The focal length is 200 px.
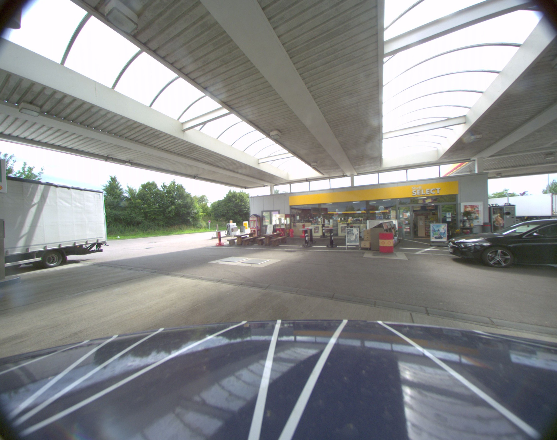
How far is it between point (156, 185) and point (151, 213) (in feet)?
15.8

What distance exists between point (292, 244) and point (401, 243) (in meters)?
6.86

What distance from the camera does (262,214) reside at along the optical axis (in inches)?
739

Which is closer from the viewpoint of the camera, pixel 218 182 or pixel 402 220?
pixel 402 220

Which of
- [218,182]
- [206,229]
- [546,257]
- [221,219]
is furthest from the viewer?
[221,219]

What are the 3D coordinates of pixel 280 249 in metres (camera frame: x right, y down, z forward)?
(0.08, 1.70, 12.13)

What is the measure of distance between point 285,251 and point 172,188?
89.7ft

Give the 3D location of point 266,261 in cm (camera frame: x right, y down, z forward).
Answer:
(-59, 172, 864)

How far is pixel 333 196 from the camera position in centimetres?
1553

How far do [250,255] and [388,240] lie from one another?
665cm

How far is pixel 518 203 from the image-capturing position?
28018 mm

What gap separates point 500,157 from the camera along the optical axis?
11.5 metres

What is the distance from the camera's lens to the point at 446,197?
12.3 m

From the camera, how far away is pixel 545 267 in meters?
5.57

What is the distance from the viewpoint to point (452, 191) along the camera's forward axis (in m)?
12.1

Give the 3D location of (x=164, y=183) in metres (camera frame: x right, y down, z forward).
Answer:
(-18.18, -6.18, 30.96)

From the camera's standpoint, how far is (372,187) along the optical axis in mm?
14265

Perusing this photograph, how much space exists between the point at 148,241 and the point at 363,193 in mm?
22031

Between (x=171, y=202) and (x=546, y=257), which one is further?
(x=171, y=202)

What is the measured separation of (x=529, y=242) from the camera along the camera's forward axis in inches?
223

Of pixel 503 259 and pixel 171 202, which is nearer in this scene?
pixel 503 259

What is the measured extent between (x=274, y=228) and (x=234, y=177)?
6.23 metres

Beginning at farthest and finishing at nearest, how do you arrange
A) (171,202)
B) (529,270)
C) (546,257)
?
(171,202), (529,270), (546,257)
